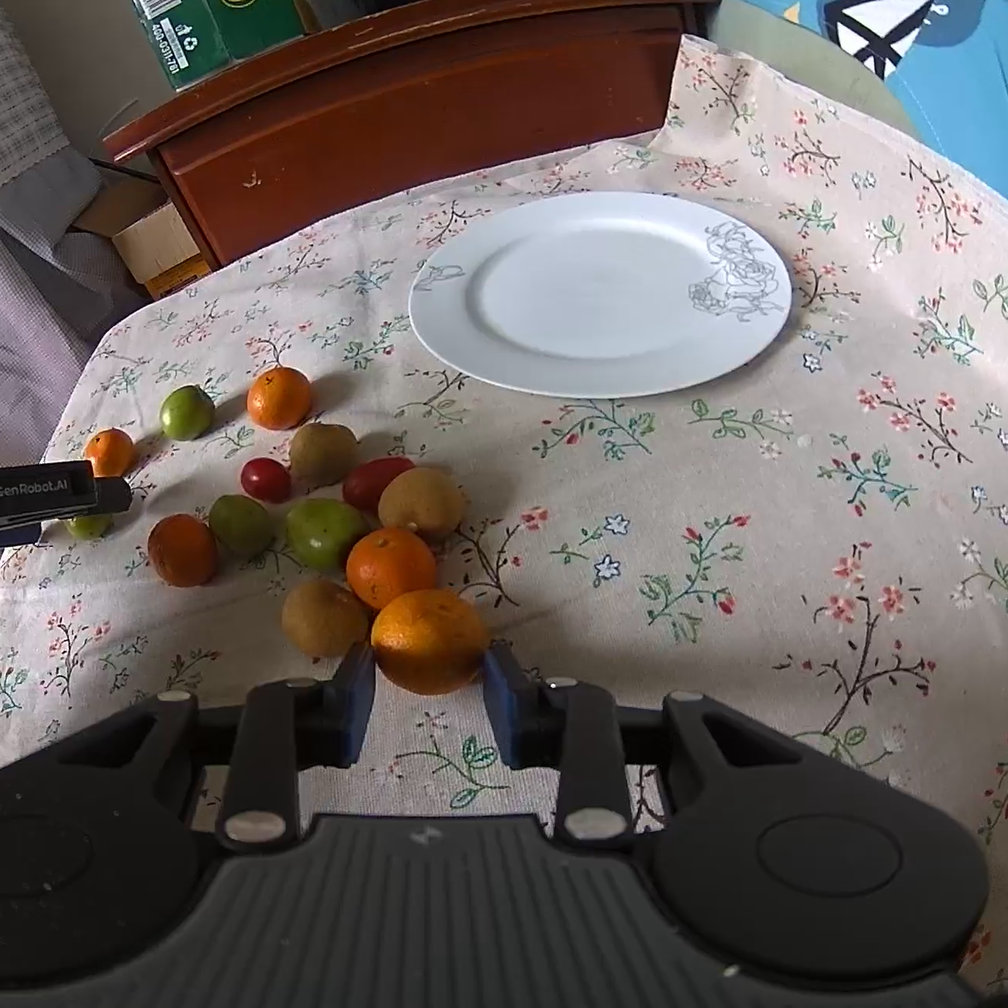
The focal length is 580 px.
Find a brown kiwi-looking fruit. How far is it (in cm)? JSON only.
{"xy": [324, 618], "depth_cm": 18.6}
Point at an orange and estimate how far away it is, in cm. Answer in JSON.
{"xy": [429, 639], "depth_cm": 13.8}
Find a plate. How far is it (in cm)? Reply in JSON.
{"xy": [664, 364], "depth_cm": 22.5}
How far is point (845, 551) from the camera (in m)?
0.158
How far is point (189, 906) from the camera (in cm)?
4.3
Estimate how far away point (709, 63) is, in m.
0.270
